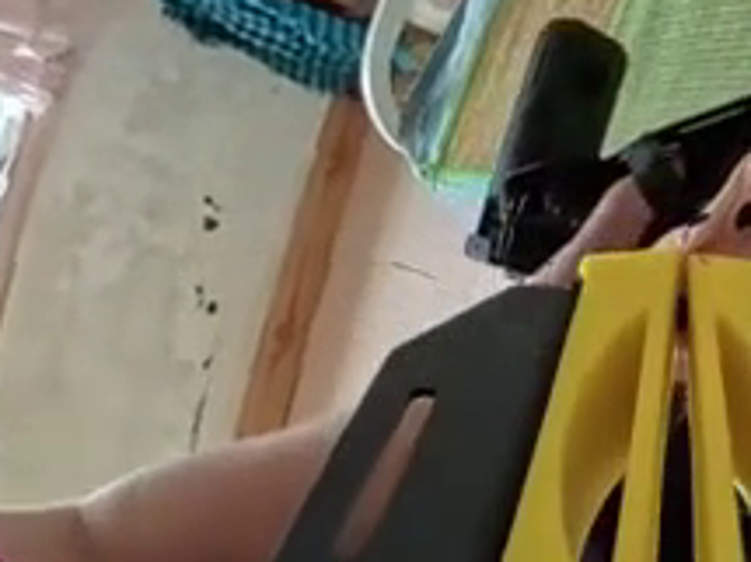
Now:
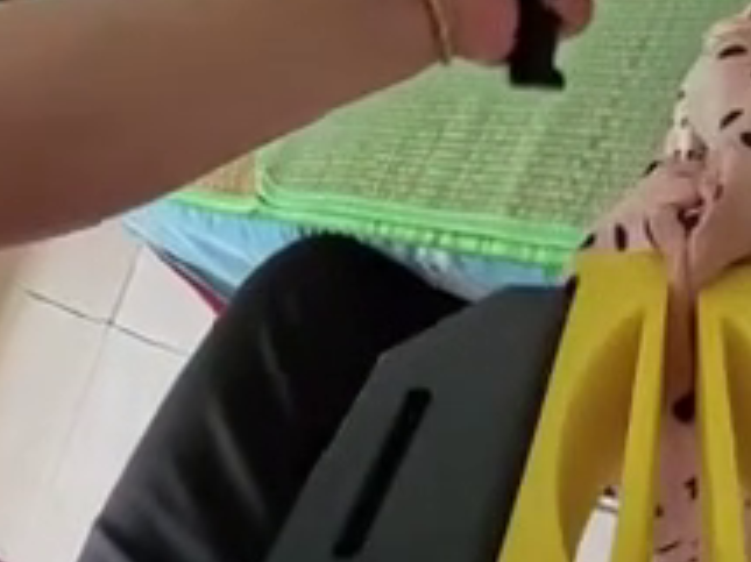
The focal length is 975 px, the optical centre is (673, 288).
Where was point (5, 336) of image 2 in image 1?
[371, 308]
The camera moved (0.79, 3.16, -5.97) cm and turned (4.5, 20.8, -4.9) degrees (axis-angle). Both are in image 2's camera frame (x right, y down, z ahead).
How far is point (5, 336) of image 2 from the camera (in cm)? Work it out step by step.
Same point in image 1: (371, 308)
Lens distortion: too large to triangulate
Depth by eye ≈ 240.8 cm
